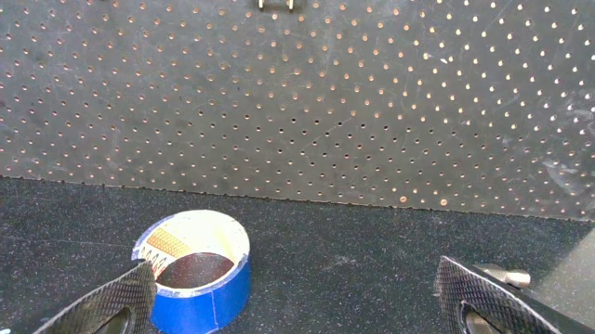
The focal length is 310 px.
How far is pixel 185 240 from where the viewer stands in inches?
11.12

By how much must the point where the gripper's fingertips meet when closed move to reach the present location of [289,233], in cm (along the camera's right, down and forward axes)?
(-0.7, 3.8, 22.9)

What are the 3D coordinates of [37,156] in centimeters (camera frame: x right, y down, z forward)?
(-31.8, -1.7, 37.2)

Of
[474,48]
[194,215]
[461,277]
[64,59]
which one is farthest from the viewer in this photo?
[64,59]

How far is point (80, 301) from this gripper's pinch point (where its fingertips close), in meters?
0.06

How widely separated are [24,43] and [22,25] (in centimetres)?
1.7

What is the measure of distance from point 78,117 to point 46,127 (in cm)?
4.6

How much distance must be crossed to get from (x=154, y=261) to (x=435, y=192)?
31.3 cm

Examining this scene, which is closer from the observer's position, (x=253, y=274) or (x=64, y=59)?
(x=253, y=274)

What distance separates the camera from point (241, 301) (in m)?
0.24

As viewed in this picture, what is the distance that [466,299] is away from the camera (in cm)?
8.2

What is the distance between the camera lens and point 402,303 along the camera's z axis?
262 millimetres

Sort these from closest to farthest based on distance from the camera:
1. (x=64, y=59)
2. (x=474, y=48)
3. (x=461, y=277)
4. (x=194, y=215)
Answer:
(x=461, y=277), (x=194, y=215), (x=474, y=48), (x=64, y=59)

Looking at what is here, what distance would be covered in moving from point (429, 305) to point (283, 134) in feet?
0.72

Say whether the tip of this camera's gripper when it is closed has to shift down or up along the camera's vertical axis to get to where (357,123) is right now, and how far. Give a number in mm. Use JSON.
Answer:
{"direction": "up", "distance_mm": 81}

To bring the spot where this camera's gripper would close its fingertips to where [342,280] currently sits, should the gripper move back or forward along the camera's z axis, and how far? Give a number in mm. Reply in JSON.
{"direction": "forward", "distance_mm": 179}

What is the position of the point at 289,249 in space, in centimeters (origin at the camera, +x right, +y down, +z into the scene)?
(-0.6, 8.1, 30.9)

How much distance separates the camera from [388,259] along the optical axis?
0.30 metres

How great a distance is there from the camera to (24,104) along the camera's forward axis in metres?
0.34

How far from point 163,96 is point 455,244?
0.35 meters

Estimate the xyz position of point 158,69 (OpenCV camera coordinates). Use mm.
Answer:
(-144, -106, 318)

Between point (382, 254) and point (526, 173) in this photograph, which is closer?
point (382, 254)

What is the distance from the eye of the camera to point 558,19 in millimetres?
283

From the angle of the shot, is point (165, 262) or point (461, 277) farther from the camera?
point (165, 262)

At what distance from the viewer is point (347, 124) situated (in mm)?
335

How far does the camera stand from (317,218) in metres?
0.35

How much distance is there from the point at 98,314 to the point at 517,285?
330 millimetres
